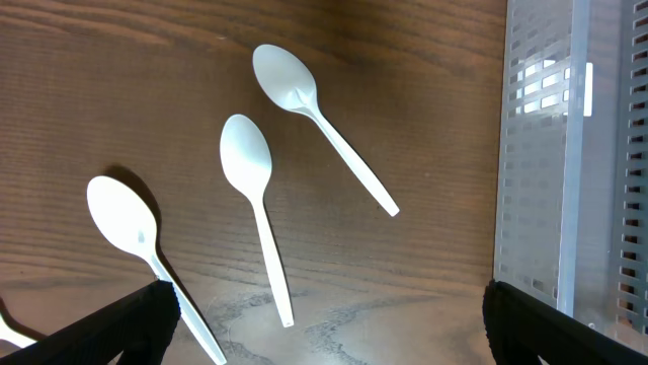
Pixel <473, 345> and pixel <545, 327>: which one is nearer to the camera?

pixel <545, 327>

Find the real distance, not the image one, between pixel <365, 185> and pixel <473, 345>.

roughly 6.4 inches

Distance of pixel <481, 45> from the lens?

roughly 10.6 inches

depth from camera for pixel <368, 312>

roughly 10.4 inches

